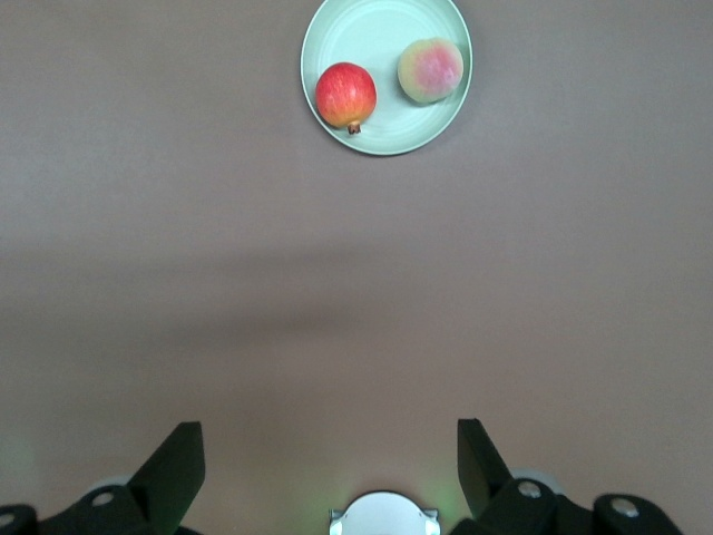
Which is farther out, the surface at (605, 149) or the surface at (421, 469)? the surface at (421, 469)
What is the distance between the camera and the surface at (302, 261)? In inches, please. about 25.4 inches
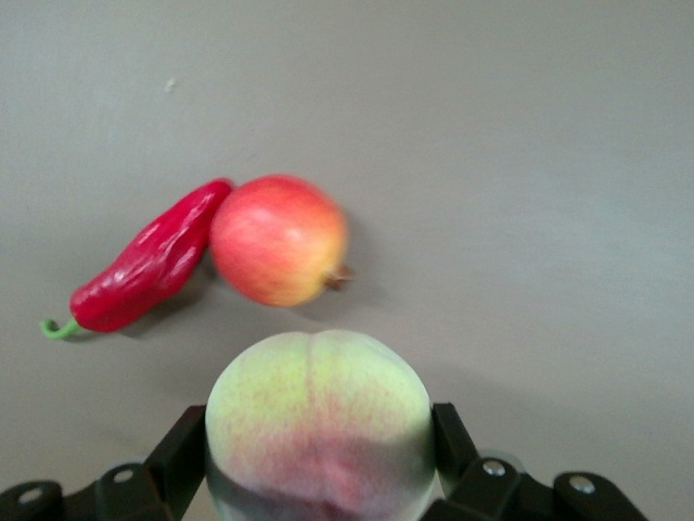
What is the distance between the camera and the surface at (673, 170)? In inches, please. about 10.5 inches
